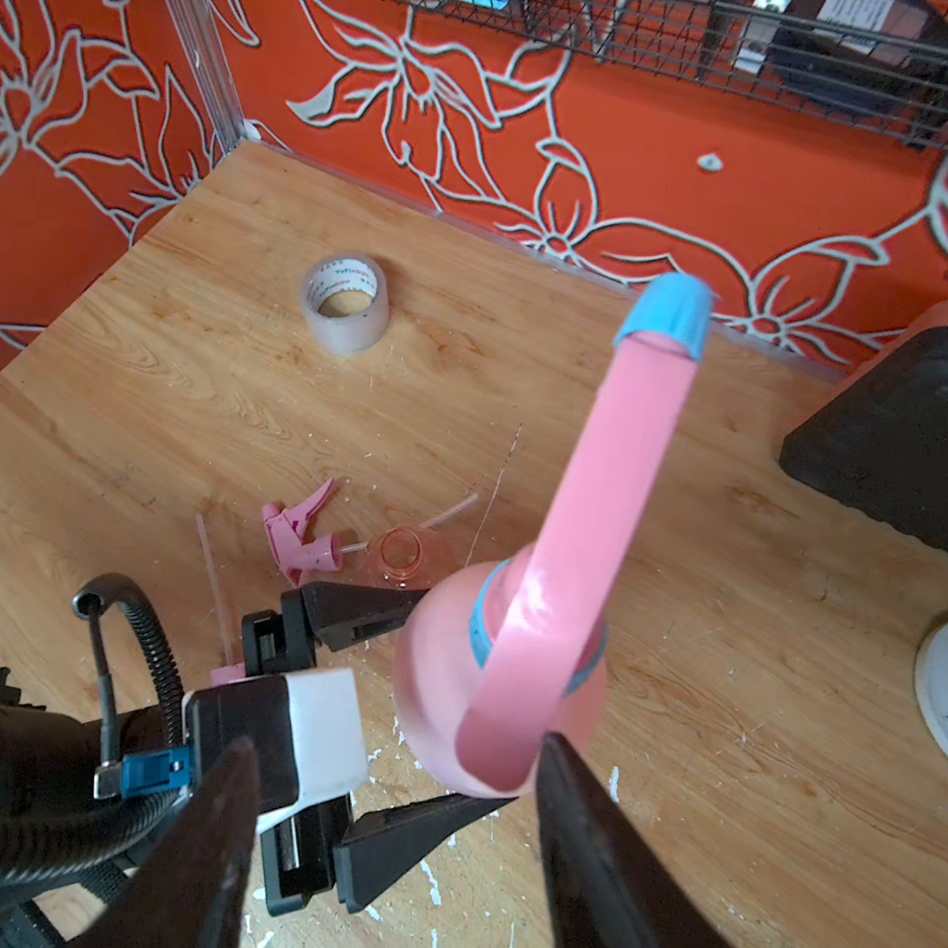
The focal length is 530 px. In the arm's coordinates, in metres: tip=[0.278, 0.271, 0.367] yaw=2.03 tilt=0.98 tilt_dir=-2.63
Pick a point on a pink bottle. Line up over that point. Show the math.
Pink bottle: at (420, 697)
Where the gripper would land: (439, 778)
Error right in the picture ≈ -0.001 m
Error up in the picture ≈ 0.022 m
Picture right, in the arm's axes = (cos(yaw), sin(yaw)) = (cos(2.03), sin(2.03)) = (-0.443, 0.896)
Picture up, in the arm's axes = (-sin(yaw), cos(yaw)) = (-0.896, -0.443)
Move = error right × picture right + error up × picture up = -0.001 × (-0.443, 0.896) + 0.022 × (-0.896, -0.443) = (-0.019, -0.011) m
Target = tip + move = (0.278, 0.271) + (-0.019, -0.011) = (0.259, 0.260) m
Distance to move = √((-0.019)² + (-0.011)²) = 0.022 m
Lined up to begin with (within 0.02 m)? 0.022 ≥ 0.02, so no
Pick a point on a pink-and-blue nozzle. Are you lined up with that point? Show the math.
Pink-and-blue nozzle: at (602, 508)
Where the gripper would land: (439, 778)
Error right in the picture ≈ 0.038 m
Error up in the picture ≈ 0.038 m
Picture right, in the arm's axes = (cos(yaw), sin(yaw)) = (cos(2.03), sin(2.03)) = (-0.443, 0.896)
Picture up, in the arm's axes = (-sin(yaw), cos(yaw)) = (-0.896, -0.443)
Move = error right × picture right + error up × picture up = 0.038 × (-0.443, 0.896) + 0.038 × (-0.896, -0.443) = (-0.051, 0.017) m
Target = tip + move = (0.278, 0.271) + (-0.051, 0.017) = (0.227, 0.288) m
Distance to move = √((-0.051)² + 0.017²) = 0.054 m
Lined up (within 0.02 m)? 0.054 ≥ 0.02, so no
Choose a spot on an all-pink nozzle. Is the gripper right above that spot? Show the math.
All-pink nozzle: at (302, 538)
Where the gripper would land: (439, 778)
Error right in the picture ≈ -0.118 m
Error up in the picture ≈ 0.177 m
Picture right, in the arm's axes = (cos(yaw), sin(yaw)) = (cos(2.03), sin(2.03)) = (-0.443, 0.896)
Picture up, in the arm's axes = (-sin(yaw), cos(yaw)) = (-0.896, -0.443)
Move = error right × picture right + error up × picture up = -0.118 × (-0.443, 0.896) + 0.177 × (-0.896, -0.443) = (-0.106, -0.184) m
Target = tip + move = (0.278, 0.271) + (-0.106, -0.184) = (0.172, 0.087) m
Distance to move = √((-0.106)² + (-0.184)²) = 0.212 m
Lined up (within 0.02 m)? 0.212 ≥ 0.02, so no
